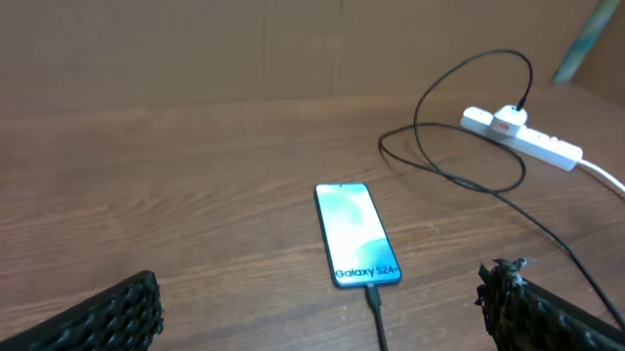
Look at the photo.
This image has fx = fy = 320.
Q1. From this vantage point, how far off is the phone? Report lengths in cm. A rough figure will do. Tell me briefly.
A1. Approximately 36 cm.

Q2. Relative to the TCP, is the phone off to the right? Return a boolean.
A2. True

